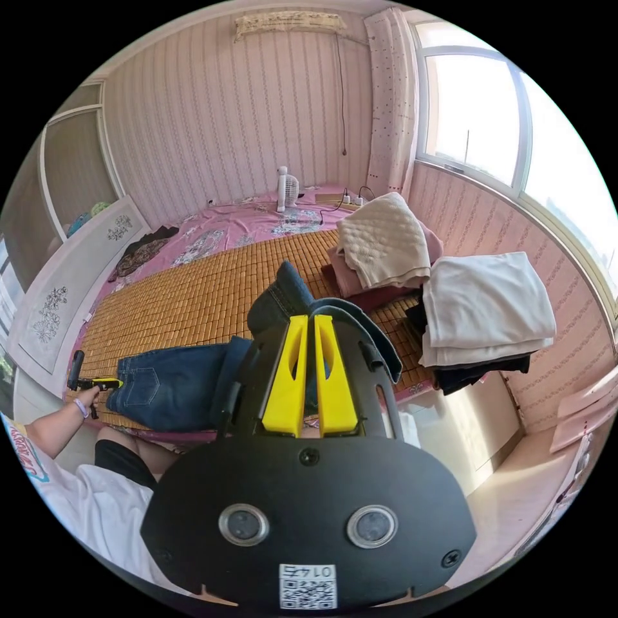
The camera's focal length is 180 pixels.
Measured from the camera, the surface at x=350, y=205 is 99.0 cm away.
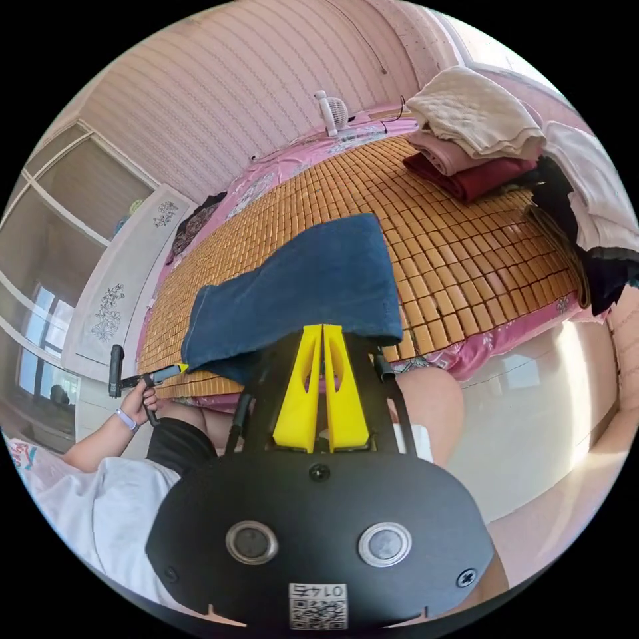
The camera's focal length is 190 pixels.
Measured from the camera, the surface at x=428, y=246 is 24.8 cm away.
